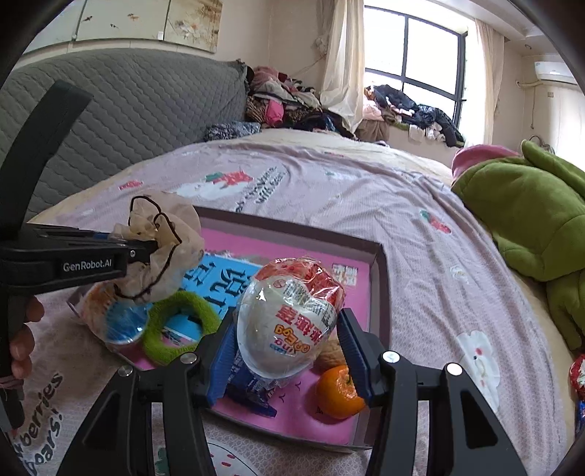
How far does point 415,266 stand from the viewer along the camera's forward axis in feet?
0.89

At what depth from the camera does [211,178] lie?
1.510ft

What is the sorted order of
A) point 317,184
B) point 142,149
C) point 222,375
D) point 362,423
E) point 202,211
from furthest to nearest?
1. point 142,149
2. point 317,184
3. point 202,211
4. point 362,423
5. point 222,375

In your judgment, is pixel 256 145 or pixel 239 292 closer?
pixel 239 292

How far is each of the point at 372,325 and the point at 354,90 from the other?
2.36 m

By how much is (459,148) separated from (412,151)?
629mm

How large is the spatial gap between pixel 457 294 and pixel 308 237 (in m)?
0.21

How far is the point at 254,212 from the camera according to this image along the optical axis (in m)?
0.35

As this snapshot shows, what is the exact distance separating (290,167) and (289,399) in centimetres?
51.2

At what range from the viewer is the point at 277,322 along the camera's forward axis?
0.09 m

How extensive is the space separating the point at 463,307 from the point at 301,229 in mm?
229

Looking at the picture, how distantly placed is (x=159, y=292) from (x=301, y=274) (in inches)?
3.86

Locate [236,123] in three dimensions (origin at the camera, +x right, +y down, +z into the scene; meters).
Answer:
(-0.325, -0.795, 1.157)

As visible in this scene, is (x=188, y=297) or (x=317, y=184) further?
(x=317, y=184)

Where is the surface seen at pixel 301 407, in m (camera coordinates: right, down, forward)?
(0.008, 0.107, 0.133)

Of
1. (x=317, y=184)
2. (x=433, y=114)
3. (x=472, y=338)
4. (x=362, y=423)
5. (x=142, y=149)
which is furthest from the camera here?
(x=433, y=114)

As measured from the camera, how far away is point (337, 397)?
120 millimetres

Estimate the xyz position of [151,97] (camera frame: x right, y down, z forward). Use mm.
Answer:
(-595, -679, 641)

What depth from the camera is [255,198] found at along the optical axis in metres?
0.39

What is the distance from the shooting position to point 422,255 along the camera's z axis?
0.940ft

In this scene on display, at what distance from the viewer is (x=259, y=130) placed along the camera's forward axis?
126.4cm

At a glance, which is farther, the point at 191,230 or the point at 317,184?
the point at 317,184

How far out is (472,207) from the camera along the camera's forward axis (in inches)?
17.40
